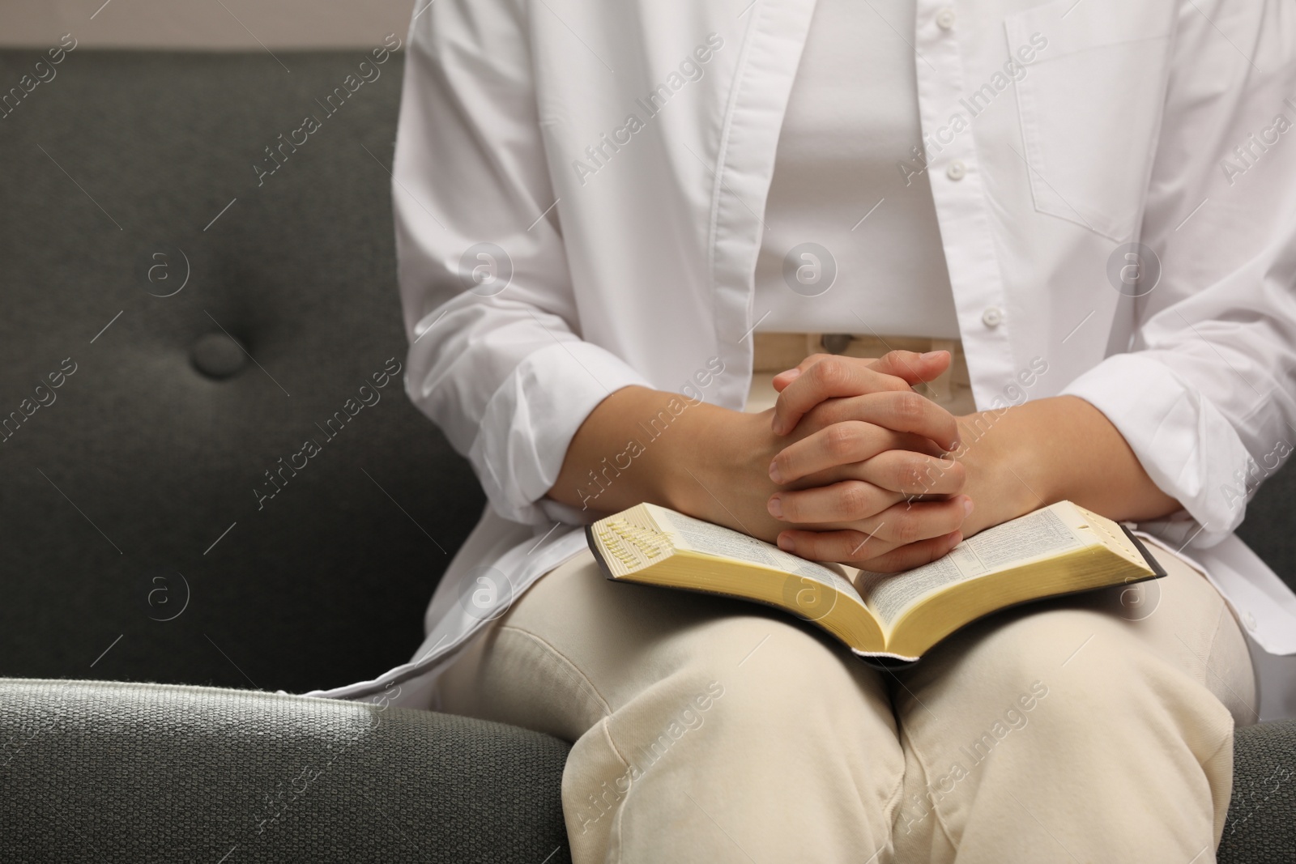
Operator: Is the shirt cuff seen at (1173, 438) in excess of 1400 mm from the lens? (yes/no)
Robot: No.
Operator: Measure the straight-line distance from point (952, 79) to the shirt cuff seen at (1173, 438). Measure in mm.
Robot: About 256 mm apart.
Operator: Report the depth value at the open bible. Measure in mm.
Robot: Approximately 734 mm.
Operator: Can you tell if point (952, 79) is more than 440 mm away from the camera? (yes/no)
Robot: Yes.
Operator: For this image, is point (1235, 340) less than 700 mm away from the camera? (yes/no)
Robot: No.
